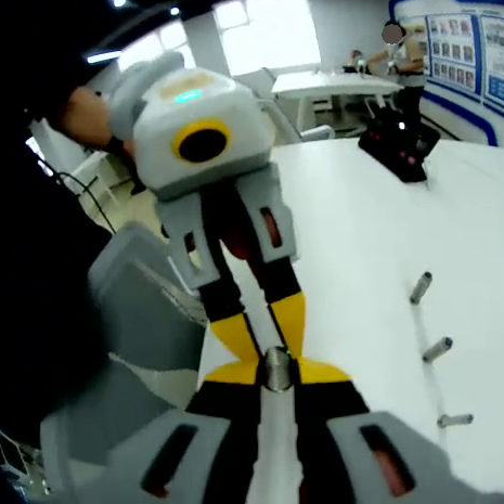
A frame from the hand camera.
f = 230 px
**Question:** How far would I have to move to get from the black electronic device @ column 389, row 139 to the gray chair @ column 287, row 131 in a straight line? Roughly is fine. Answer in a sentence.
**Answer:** It comes to 350 mm.

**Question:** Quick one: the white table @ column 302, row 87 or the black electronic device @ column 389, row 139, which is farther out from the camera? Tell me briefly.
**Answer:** Probably the white table.

